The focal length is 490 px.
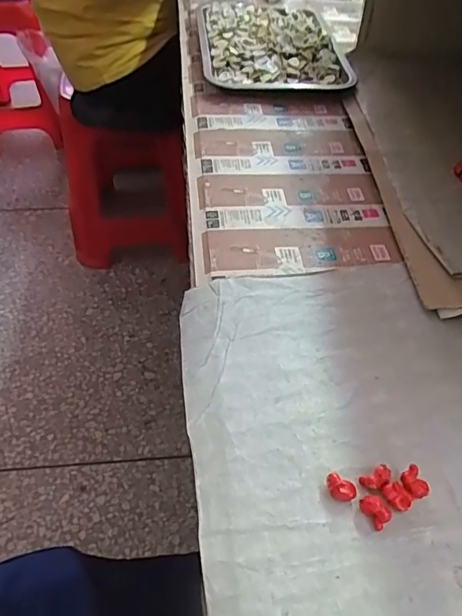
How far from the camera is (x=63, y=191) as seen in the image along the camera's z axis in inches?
68.02

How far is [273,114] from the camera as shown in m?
0.643

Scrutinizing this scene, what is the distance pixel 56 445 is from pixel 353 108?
91.4 cm

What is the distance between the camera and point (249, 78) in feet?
2.198

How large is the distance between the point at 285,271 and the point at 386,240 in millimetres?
114

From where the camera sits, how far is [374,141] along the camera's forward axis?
57.9 centimetres

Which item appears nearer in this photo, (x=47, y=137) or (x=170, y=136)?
(x=170, y=136)

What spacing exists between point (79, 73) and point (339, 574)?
113.8 cm

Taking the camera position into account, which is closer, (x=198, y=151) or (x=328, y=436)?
(x=328, y=436)

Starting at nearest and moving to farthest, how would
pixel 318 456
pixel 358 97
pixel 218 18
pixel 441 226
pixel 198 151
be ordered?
pixel 318 456 < pixel 441 226 < pixel 198 151 < pixel 358 97 < pixel 218 18

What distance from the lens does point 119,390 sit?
1.190m

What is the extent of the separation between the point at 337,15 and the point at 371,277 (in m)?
0.643

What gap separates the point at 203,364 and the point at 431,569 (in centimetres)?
20.8

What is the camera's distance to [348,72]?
0.685 metres

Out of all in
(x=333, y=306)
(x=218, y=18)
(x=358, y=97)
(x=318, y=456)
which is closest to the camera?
(x=318, y=456)

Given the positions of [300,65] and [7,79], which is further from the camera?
[7,79]

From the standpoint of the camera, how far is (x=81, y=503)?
3.347ft

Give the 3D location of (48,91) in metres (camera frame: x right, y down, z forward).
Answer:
(-0.657, -0.780, 1.829)

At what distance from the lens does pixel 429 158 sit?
55.9cm

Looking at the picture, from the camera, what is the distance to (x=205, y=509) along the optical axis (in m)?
0.315

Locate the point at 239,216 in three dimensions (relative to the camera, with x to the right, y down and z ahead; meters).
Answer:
(0.008, -0.092, 0.503)

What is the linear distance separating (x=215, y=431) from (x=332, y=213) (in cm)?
27.5

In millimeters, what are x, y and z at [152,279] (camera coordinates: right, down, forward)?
(-225, -82, 1431)
